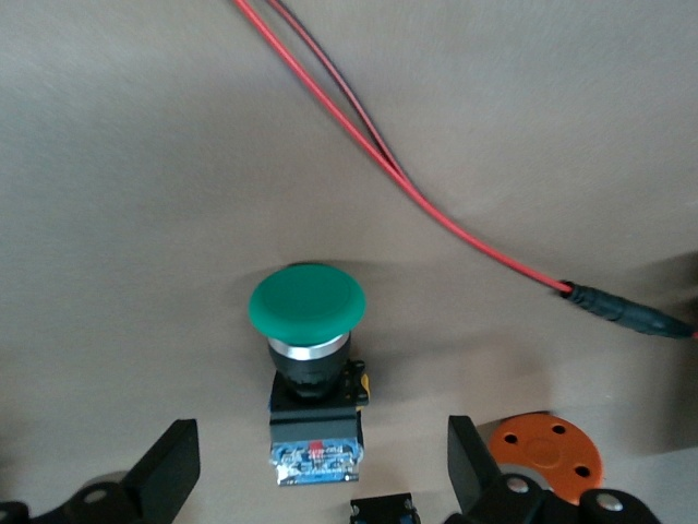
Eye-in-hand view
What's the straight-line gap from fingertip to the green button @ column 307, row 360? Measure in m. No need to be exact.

0.04 m.

